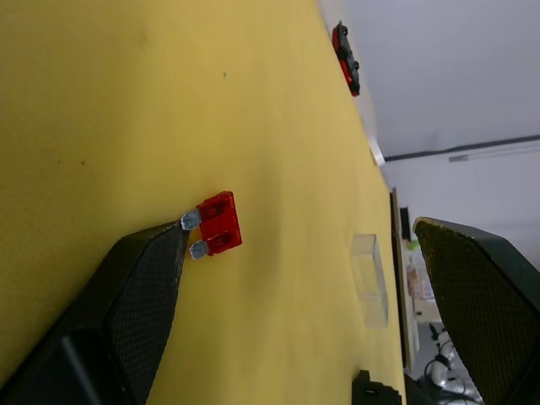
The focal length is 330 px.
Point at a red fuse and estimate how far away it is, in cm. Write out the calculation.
Location: (214, 215)
Endpoints: (204, 201), (221, 252)
Span in the image = √((221 - 204)² + (252 - 201)²) = 54 px
Physical span ≈ 1.7 cm
Depth = focal length · physical span / span in the image = 330 · 1.7 / 54 = 10.4 cm
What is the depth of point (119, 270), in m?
0.07
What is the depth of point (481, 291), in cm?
6.8
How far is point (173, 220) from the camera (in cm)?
9.6
